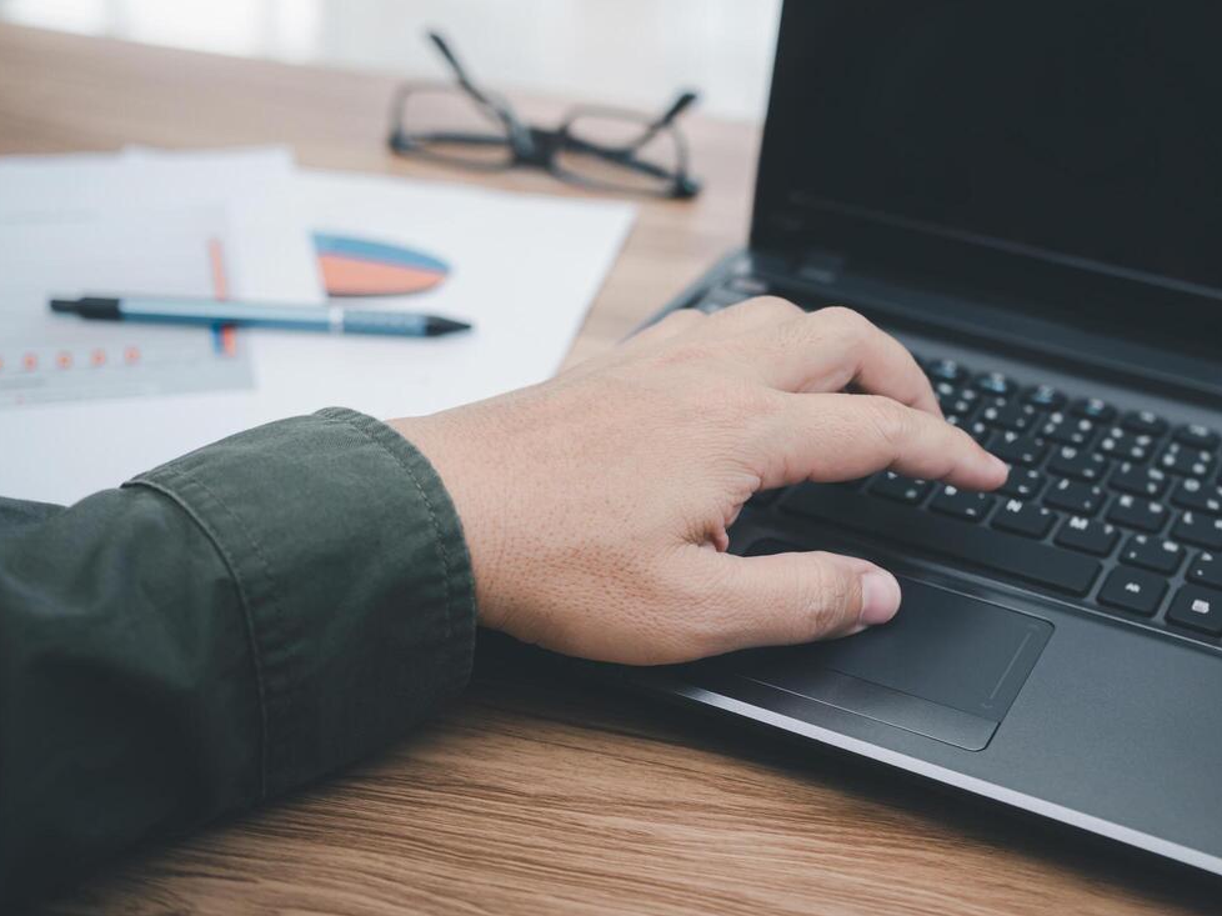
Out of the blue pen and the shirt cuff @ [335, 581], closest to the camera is the shirt cuff.
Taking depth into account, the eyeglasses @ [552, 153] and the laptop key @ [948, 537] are 362 millimeters apart.
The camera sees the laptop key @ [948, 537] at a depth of 546 millimeters.
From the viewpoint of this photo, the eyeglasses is 827 millimeters away.
